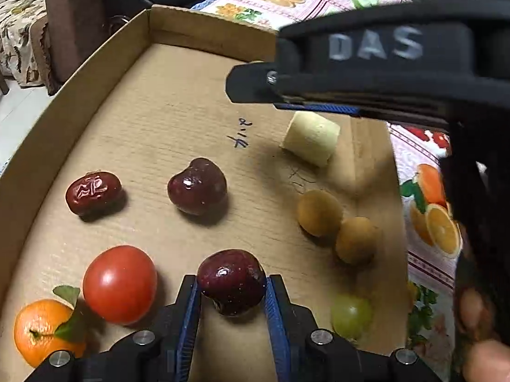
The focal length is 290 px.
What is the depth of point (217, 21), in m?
0.201
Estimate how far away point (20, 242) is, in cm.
12.7
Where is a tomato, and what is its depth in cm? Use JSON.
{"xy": [120, 284], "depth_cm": 10.5}
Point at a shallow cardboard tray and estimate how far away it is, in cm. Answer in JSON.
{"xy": [29, 157], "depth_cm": 12.5}
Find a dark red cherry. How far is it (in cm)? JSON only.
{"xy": [232, 287], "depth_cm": 10.9}
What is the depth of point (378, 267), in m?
0.143
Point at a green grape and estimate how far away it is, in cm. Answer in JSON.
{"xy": [351, 314], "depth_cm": 12.7}
